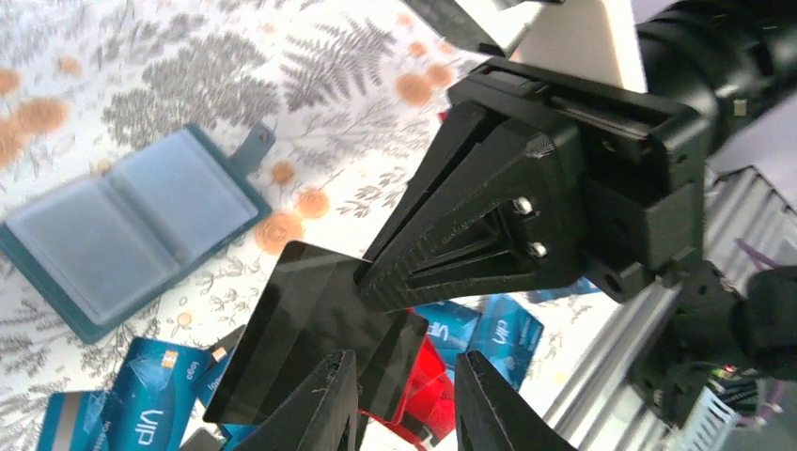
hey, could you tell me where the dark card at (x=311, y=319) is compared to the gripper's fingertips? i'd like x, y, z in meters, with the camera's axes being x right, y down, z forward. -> [-0.035, 0.001, 0.056]
